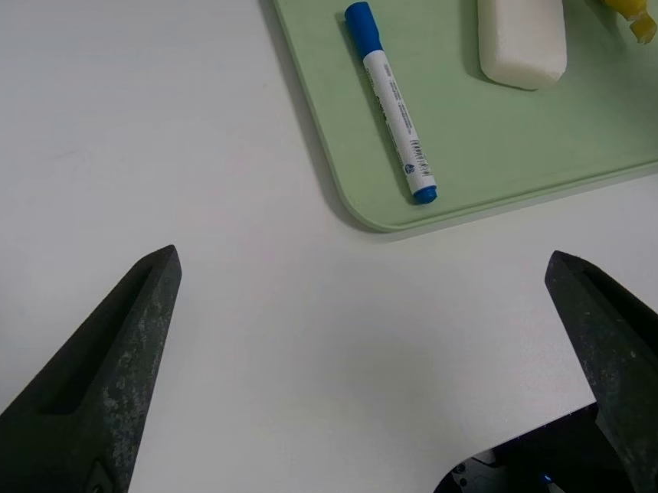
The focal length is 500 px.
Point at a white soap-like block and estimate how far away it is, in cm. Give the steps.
Pixel: (519, 24)
Edges: (479, 44), (565, 44)
Span in pixels = 565 - 479 = 86 px
True span ≈ 6.2 cm
Distance = focal length × true span / span in pixels = 500 × 6.2 / 86 = 36.0 cm
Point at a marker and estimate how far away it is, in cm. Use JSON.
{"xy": [370, 43], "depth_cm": 32.7}
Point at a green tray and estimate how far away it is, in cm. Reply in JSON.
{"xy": [642, 109], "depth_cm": 39.7}
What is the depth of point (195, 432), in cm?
26.0
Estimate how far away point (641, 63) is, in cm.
41.0
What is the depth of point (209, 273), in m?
0.281
